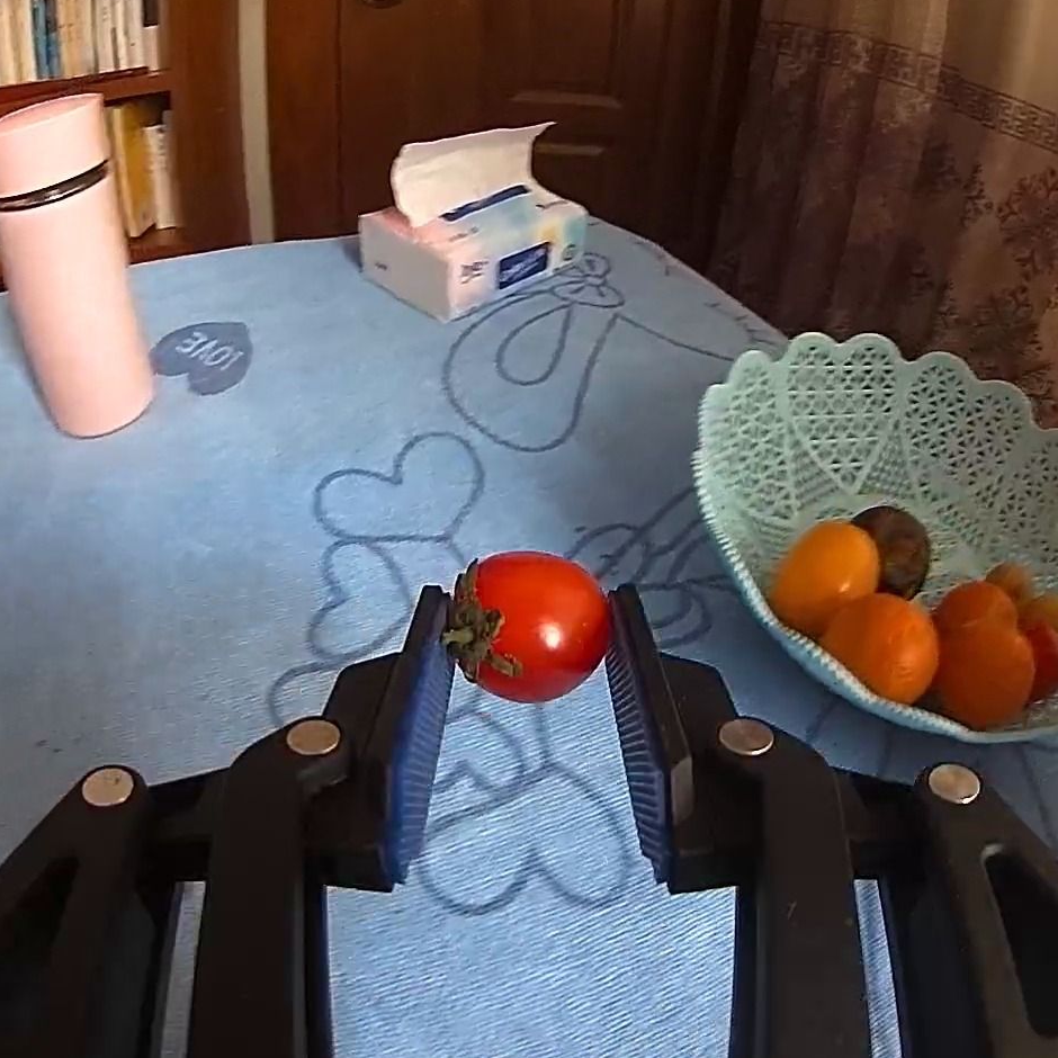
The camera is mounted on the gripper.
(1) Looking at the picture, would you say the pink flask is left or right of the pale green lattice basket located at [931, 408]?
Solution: left
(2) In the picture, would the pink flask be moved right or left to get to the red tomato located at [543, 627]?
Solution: right
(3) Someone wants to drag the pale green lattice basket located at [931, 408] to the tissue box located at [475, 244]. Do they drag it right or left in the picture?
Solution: left
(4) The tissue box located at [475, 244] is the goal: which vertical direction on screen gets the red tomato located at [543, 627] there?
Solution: up
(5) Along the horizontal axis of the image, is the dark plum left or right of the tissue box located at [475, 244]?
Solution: right
